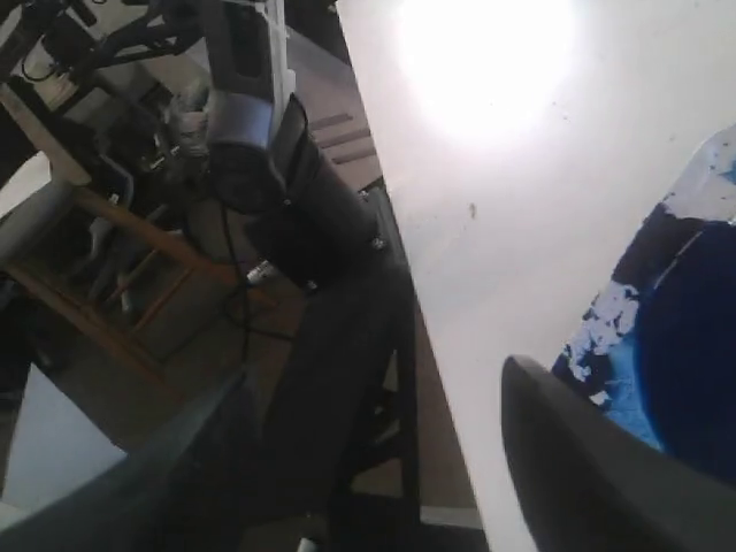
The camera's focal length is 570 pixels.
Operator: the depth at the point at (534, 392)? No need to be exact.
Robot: 10cm
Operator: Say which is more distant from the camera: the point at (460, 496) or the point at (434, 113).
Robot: the point at (434, 113)
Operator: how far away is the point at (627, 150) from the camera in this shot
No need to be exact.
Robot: 43cm
